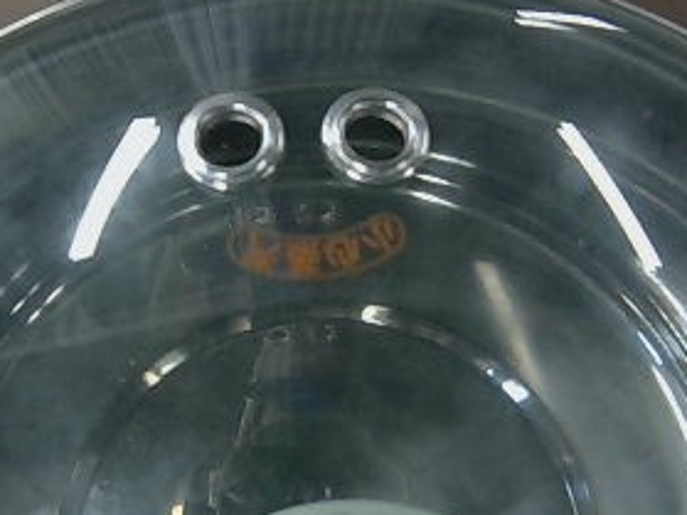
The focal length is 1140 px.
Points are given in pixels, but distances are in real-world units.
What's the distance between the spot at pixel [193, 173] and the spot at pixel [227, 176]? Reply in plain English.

Somewhere around 0.7 centimetres.

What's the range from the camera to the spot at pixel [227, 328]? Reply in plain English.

Approximately 22.9 centimetres.

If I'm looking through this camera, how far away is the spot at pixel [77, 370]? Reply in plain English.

Maybe 22.4 centimetres.

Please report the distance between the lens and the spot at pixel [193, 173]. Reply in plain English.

Close to 21.5 centimetres.

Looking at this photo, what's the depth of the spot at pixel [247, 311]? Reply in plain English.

Estimated at 22.8 centimetres.

